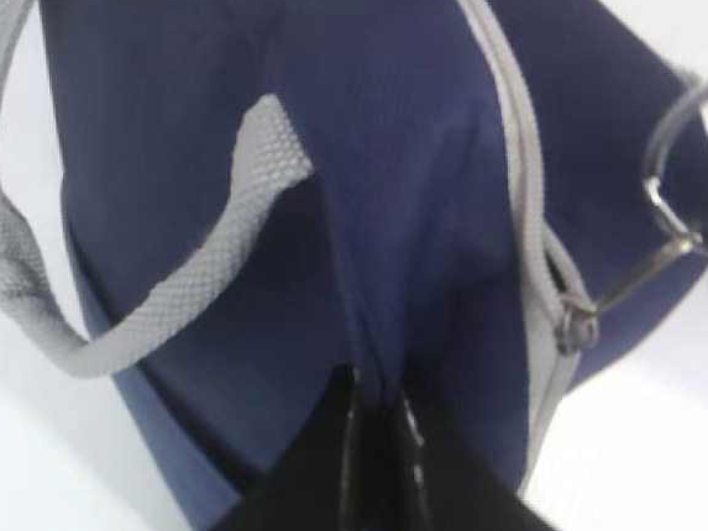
**Question:** What's the z-distance of the spot at pixel (294, 489) from the camera (centimeters)? Just the number.
**Answer:** 7.7

**Question:** Which sits closer to the camera, the spot at pixel (293, 508) or the spot at pixel (104, 414), in this frame?
**Answer:** spot at pixel (293, 508)

**Question:** Is the spot at pixel (74, 482) farther from the camera than the spot at pixel (17, 156), or is it the other way around?
**Answer:** spot at pixel (17, 156)

**Question:** please estimate depth for the spot at pixel (42, 148)
Answer in centimeters. Just the number.
**Answer:** 34.2

**Question:** Say whether the spot at pixel (89, 524) is located less than 36 cm from the camera that shot this.
**Answer:** yes

